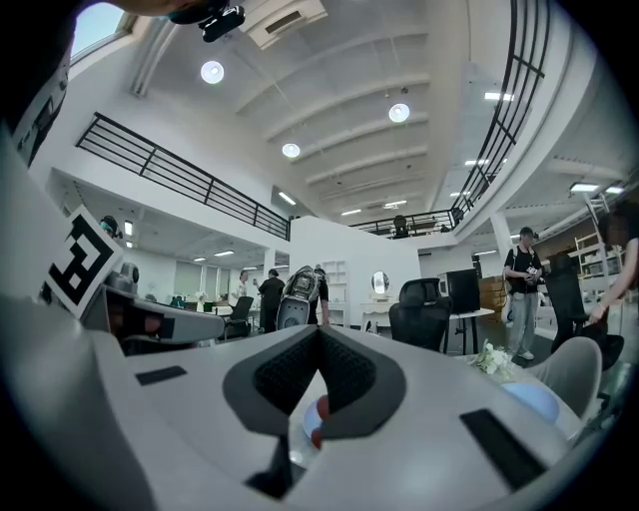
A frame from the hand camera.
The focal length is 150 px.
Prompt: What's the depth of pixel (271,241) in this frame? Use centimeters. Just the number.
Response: 435.6

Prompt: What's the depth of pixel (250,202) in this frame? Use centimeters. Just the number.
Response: 390.3

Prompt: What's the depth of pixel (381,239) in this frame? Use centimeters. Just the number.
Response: 385.6

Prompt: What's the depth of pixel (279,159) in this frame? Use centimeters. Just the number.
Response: 490.9

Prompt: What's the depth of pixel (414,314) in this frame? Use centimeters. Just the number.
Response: 82.1

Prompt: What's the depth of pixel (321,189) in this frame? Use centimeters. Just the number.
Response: 658.4

